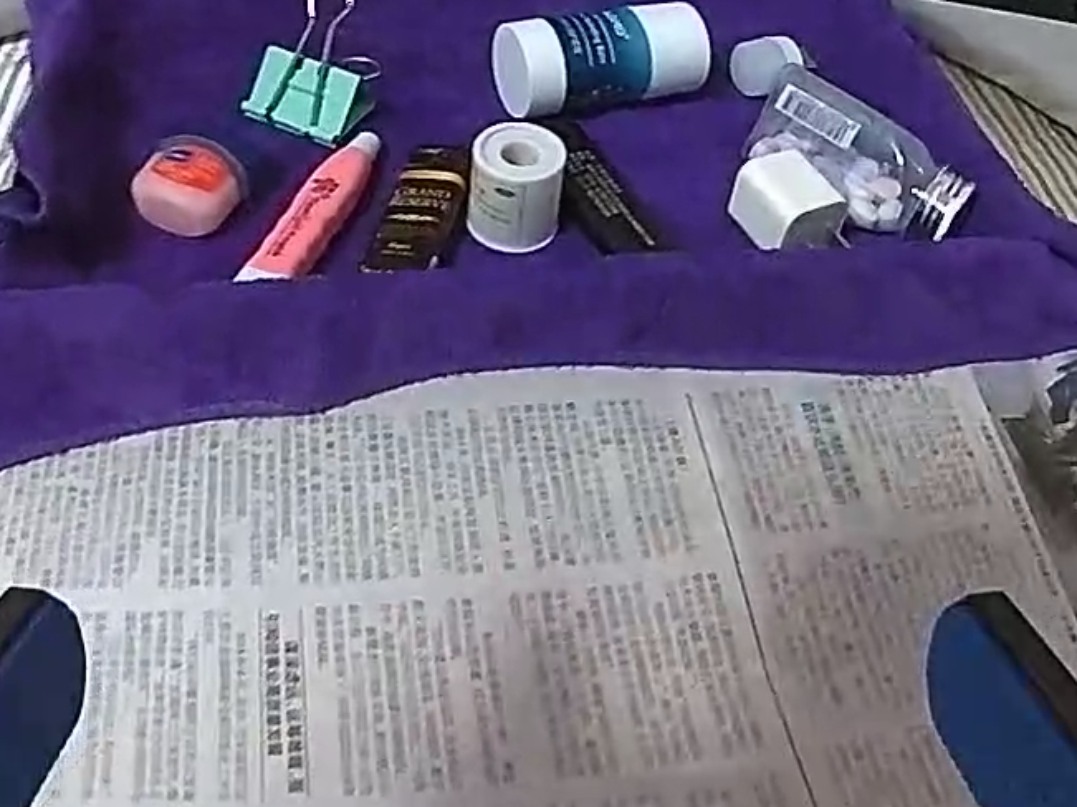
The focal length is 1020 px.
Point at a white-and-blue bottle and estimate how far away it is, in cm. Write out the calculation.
Position in the image: (599, 57)
Edge pixels: (491, 74), (711, 45)
Span in pixels = √((711 - 491)² + (74 - 45)²) = 222 px
Real span ≈ 8.3 cm
Depth = focal length · real span / span in pixels = 1020 · 8.3 / 222 = 38.1 cm
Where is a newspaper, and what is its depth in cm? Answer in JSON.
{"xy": [459, 751], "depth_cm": 21.7}
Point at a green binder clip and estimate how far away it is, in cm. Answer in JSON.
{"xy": [305, 90], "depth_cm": 35.2}
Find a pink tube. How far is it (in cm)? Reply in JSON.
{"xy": [310, 209], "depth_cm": 31.3}
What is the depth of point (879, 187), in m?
0.327
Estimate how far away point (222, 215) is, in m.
0.315
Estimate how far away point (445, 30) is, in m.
0.406
